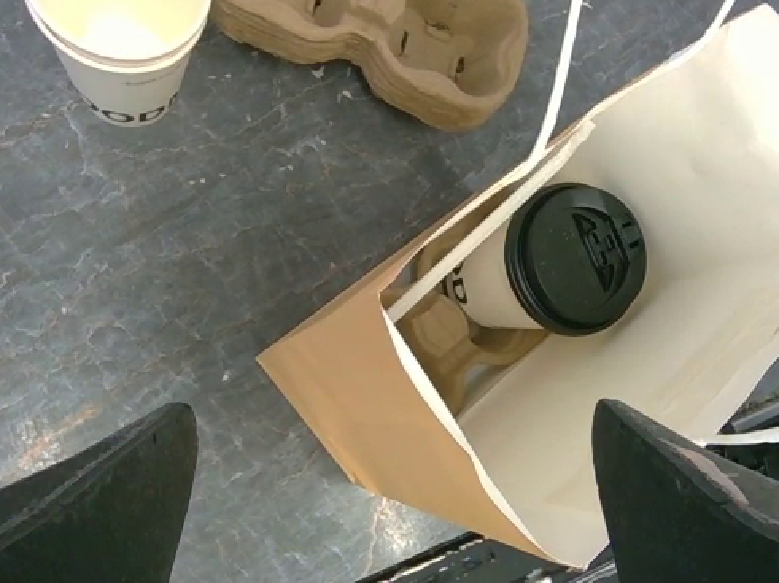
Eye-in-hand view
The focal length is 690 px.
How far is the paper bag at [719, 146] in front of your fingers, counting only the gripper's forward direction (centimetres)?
19.5
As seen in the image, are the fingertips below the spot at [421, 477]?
no
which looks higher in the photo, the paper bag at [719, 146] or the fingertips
the paper bag at [719, 146]
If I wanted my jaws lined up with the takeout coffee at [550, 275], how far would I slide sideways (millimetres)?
right: 87
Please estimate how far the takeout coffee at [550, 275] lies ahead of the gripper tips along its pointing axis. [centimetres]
18.7
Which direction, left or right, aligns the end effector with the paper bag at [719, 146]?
right
